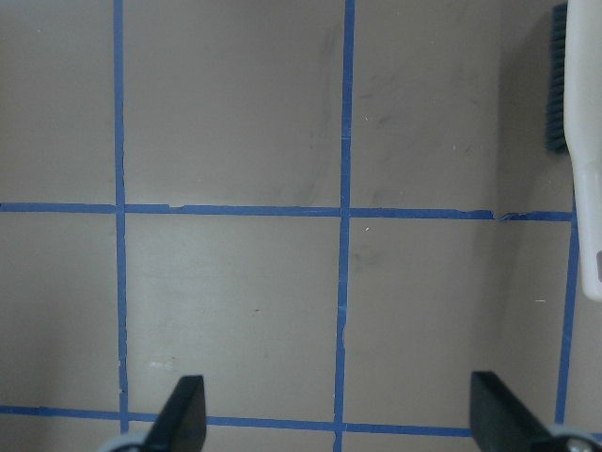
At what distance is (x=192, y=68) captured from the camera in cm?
45.7

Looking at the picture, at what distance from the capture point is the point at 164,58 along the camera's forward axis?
457 millimetres

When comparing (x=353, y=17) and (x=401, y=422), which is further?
(x=401, y=422)

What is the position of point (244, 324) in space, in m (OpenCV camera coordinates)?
(-0.069, 0.112, 0.481)

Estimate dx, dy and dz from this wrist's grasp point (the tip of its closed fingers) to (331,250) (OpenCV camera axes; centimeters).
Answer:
(1.6, -3.1, 30.8)

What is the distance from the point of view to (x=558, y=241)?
1.485 ft

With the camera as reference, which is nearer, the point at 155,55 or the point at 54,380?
the point at 155,55

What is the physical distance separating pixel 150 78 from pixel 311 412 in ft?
1.326

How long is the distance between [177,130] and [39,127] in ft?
0.500

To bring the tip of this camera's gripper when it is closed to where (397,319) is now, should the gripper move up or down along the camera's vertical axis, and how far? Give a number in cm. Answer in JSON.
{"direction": "down", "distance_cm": 4.4}

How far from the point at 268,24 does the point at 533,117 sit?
28.7cm

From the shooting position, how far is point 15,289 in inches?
19.40

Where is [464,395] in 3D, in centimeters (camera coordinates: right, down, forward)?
(17.2, 18.8, 47.4)

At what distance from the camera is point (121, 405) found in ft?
1.640

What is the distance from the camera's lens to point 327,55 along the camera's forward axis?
0.447 meters

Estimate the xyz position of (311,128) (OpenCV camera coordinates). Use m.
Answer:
(0.005, -0.099, 0.456)

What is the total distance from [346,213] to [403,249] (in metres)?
0.072

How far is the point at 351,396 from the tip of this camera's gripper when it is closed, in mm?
351

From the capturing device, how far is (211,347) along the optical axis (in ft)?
1.595

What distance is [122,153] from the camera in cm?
47.0

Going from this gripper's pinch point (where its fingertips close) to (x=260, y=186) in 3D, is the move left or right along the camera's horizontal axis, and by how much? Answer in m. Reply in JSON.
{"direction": "left", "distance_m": 0.061}

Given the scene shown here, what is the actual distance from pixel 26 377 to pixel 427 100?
0.547 metres

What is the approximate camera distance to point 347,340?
476mm

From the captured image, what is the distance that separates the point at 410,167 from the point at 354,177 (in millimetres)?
60
